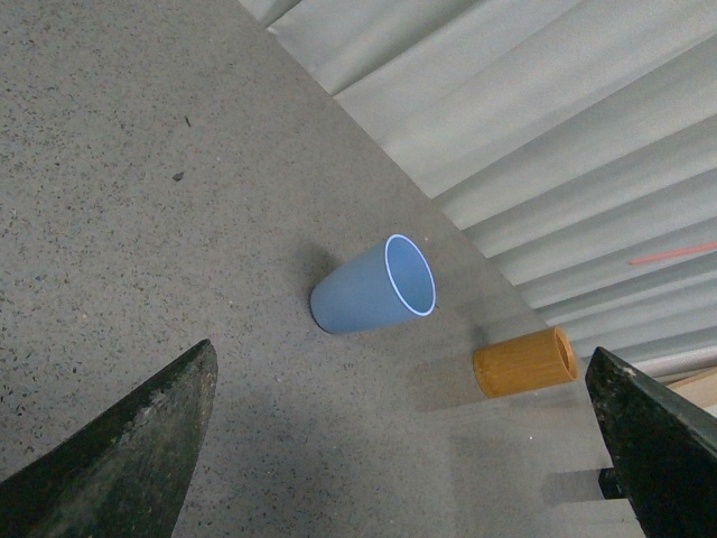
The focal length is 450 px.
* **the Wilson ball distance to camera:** not in the image
* **orange-brown cylindrical holder (x, y):** (525, 361)
* **the spot at (114, 249) vs the spot at (255, 120) nearer camera:** the spot at (114, 249)
